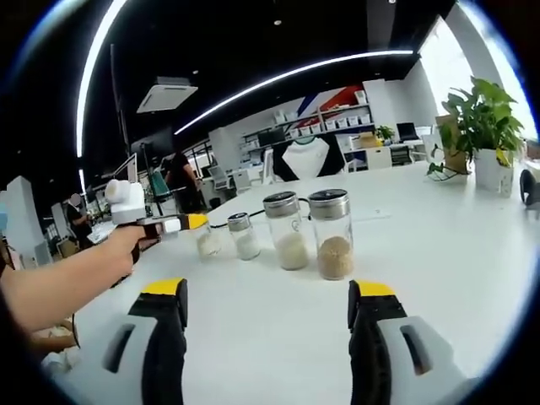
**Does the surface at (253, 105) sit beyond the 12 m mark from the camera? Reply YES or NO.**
NO

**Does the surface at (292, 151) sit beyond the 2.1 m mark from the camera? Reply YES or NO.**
NO

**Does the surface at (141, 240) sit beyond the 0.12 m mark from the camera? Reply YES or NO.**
YES

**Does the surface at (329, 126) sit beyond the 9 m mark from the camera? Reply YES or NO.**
NO

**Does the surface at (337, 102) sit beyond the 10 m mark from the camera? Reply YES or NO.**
NO

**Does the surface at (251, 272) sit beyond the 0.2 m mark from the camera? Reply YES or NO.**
YES

